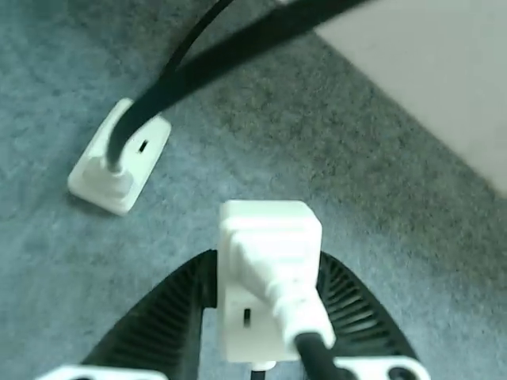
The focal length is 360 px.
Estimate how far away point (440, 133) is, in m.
0.285
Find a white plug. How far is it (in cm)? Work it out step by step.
Pixel: (256, 225)
Edge pixels: (260, 201), (280, 360)
Size in the image = √((280 - 260)² + (360 - 201)²) = 160 px
Physical size ≈ 5.1 cm
Distance = focal length × physical size / size in the image = 360 × 5.1 / 160 = 11.5 cm
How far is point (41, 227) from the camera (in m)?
0.164
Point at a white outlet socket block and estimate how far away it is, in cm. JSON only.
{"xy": [115, 193], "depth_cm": 16.4}
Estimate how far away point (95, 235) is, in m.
0.173
